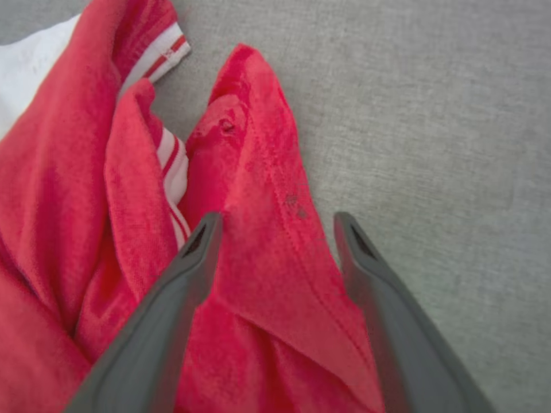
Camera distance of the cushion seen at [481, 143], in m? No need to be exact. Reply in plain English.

From the lens, the cushion seen at [481, 143] is about 0.12 metres away.

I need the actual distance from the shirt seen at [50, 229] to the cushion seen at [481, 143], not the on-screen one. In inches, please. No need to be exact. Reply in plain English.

distance from the shirt seen at [50, 229] to the cushion seen at [481, 143] is roughly 7 inches

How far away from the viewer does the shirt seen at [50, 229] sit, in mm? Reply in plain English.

The shirt seen at [50, 229] has a depth from the camera of 107 millimetres.

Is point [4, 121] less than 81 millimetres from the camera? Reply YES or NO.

NO.

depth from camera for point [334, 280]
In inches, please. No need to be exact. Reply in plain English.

From the viewpoint of this photo, point [334, 280] is 5 inches away.

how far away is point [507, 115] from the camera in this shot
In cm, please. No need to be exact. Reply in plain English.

Point [507, 115] is at a depth of 12 centimetres.

